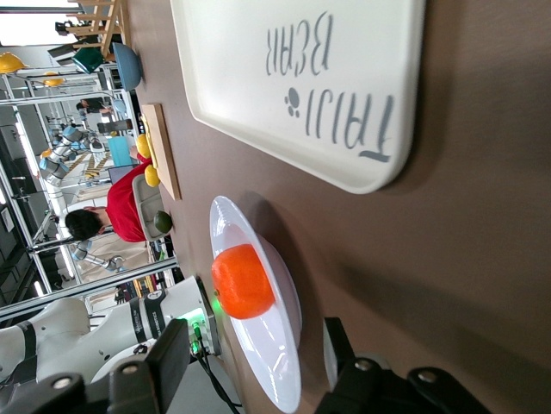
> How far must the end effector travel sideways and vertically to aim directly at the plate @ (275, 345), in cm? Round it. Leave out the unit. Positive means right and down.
(+1, +11)
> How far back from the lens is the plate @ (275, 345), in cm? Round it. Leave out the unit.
35
